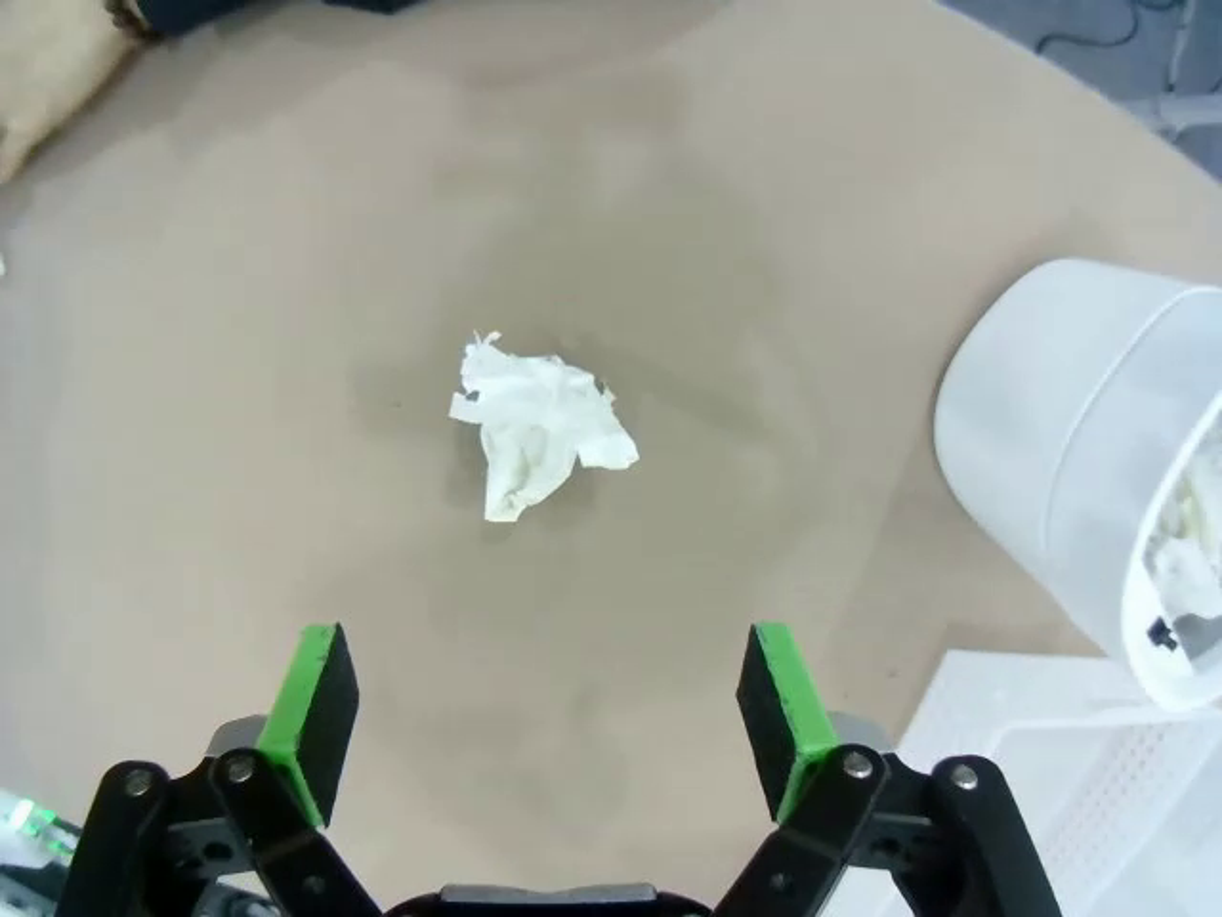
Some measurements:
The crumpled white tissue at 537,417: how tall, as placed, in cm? 3.2cm
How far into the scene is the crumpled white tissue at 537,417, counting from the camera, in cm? 24.2cm
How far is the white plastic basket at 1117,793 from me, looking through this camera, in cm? 33.8cm
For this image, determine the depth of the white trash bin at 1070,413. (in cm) 18.8cm
